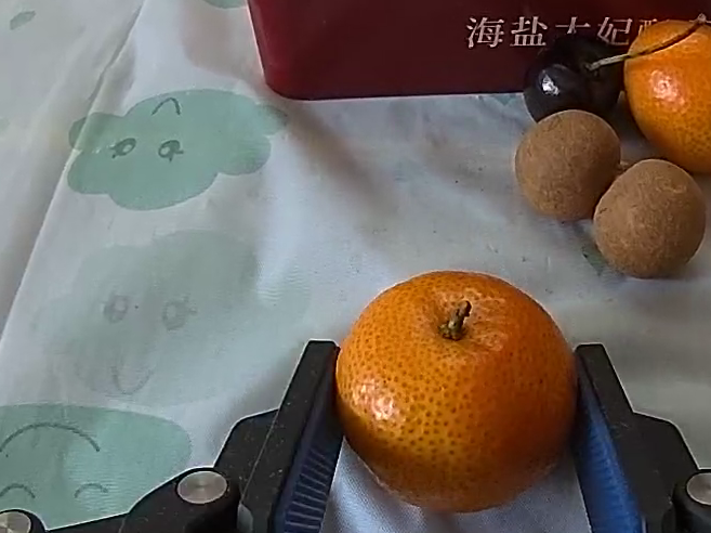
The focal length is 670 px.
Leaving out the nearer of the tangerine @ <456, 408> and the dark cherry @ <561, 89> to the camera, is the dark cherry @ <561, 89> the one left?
Yes
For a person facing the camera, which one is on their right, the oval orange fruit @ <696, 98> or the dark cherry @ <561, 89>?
The dark cherry
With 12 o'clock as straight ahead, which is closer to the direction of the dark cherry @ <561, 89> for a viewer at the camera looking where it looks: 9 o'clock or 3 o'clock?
3 o'clock
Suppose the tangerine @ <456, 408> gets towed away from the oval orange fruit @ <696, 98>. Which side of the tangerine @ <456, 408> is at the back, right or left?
Right
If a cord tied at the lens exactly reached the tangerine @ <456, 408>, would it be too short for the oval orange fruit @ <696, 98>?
Yes
